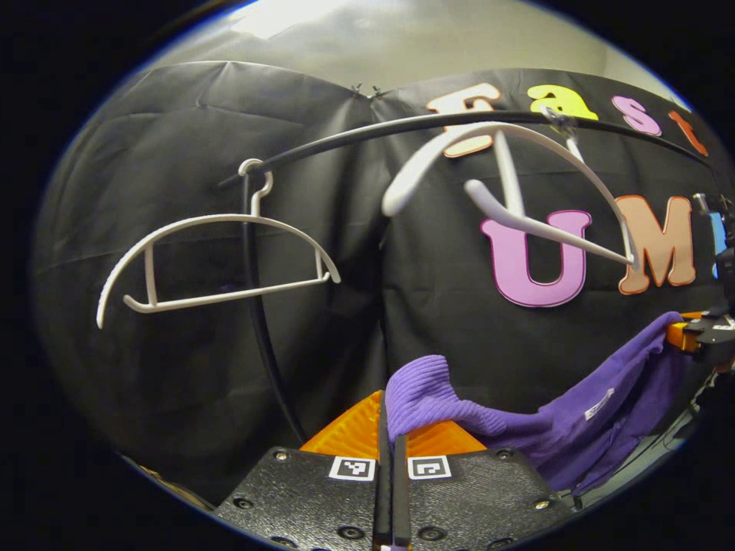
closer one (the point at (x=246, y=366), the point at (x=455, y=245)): point at (x=246, y=366)
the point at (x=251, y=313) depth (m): 0.281
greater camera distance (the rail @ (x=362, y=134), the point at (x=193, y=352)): point at (x=193, y=352)
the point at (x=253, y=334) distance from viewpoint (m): 0.457
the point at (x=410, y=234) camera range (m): 0.731
